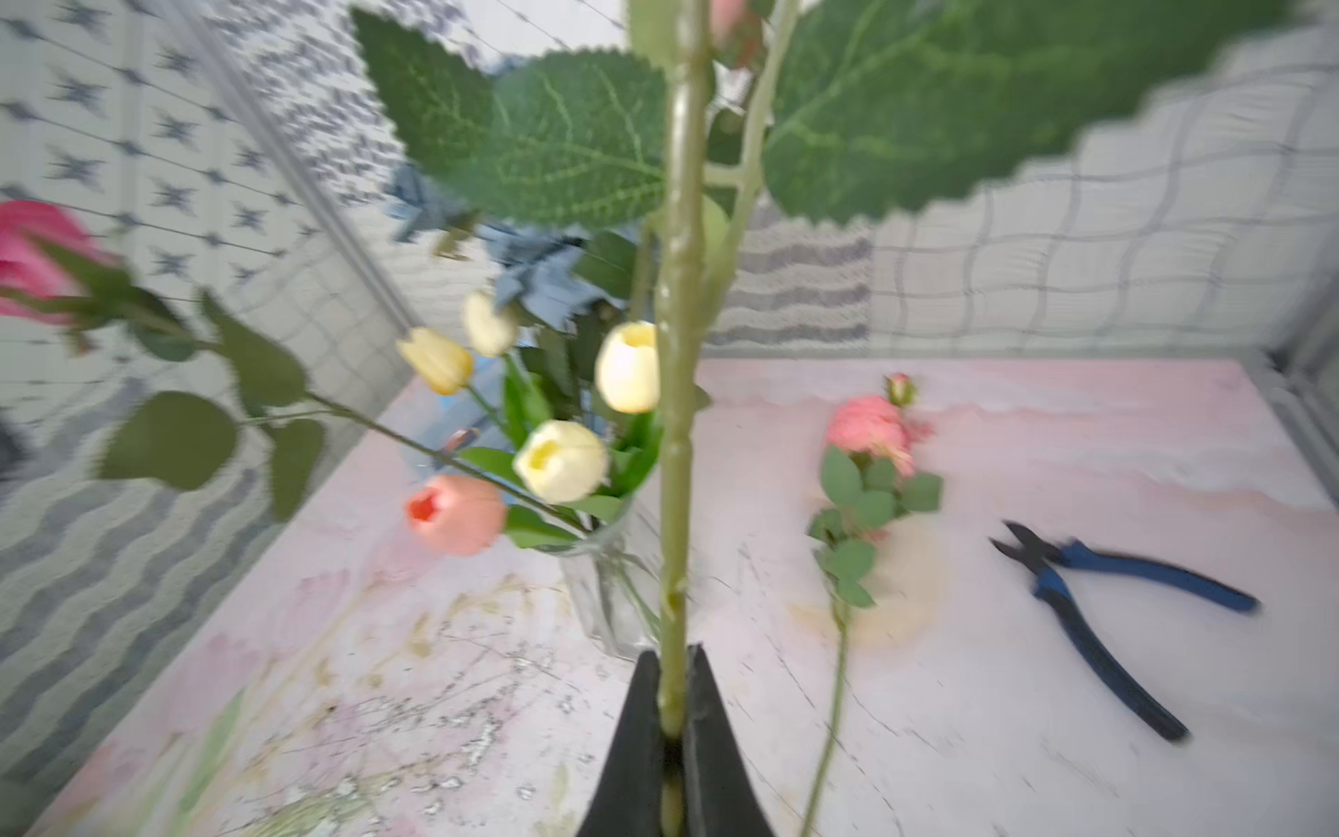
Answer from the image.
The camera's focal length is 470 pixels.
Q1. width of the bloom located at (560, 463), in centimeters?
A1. about 3.5 cm

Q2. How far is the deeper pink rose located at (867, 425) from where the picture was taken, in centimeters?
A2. about 43.1 cm

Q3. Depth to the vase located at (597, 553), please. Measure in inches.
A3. about 12.9 in

